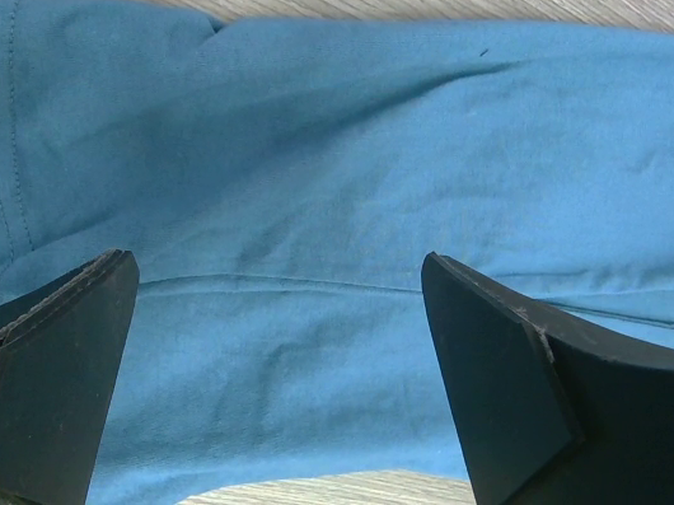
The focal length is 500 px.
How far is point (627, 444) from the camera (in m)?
0.062
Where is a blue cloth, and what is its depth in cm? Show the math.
Pixel: (279, 164)
Opposite edges: (300, 19), (300, 475)
Span in the image = 475 - 19 = 456 px
Real span ≈ 18.9 cm
Distance from the camera = focal length · real span / span in the image = 500 · 18.9 / 456 = 20.7 cm
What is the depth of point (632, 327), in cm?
26.9
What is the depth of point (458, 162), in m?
0.216
